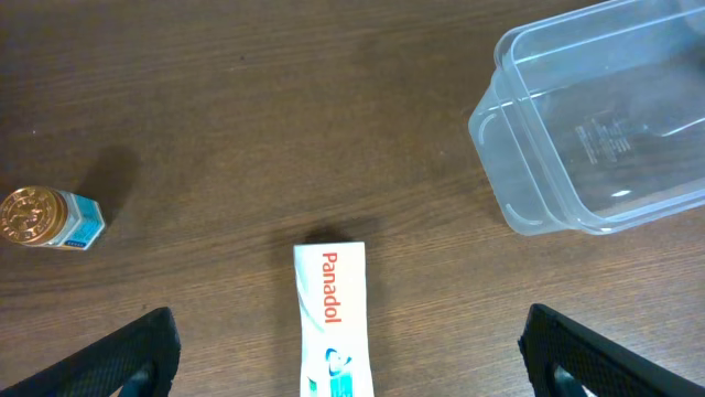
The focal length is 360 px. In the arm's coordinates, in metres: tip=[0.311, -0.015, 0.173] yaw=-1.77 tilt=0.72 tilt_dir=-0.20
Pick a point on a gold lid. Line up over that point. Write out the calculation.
Gold lid: at (33, 208)
Going straight down, the gripper lands at: (352, 307)
Error right in the image ~ -0.209 m
Error up in the image ~ 0.061 m
Image right, in the arm's axes = (cos(yaw), sin(yaw)) = (cos(-1.77), sin(-1.77)) = (-0.198, -0.980)
Image up, in the arm's axes = (-sin(yaw), cos(yaw)) = (0.980, -0.198)
Move = error right * image right + error up * image up = -0.209 * (-0.198, -0.980) + 0.061 * (0.980, -0.198) = (0.101, 0.193) m
Target = tip + move = (0.311, -0.015) + (0.101, 0.193) = (0.412, 0.178) m
Distance to move = sqrt(0.101**2 + 0.193**2) = 0.218 m
Lined up before moving (within 0.02 m)? 0.218 >= 0.02, so no
